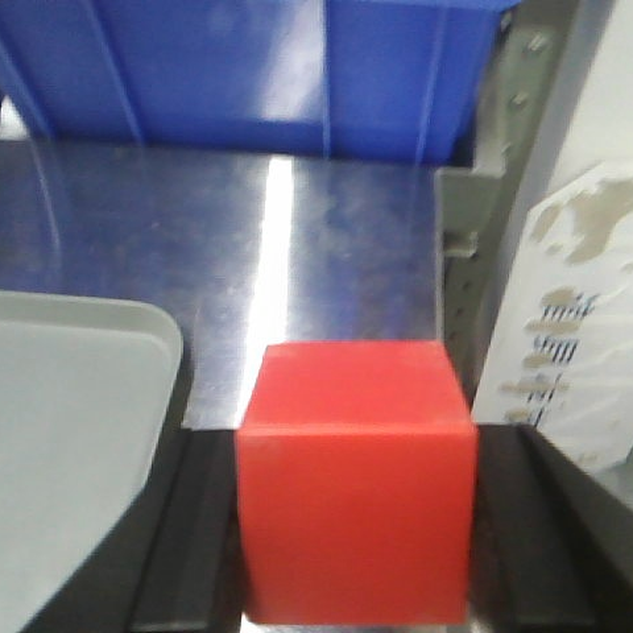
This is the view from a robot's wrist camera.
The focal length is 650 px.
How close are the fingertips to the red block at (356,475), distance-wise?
Approx. 2.9 centimetres
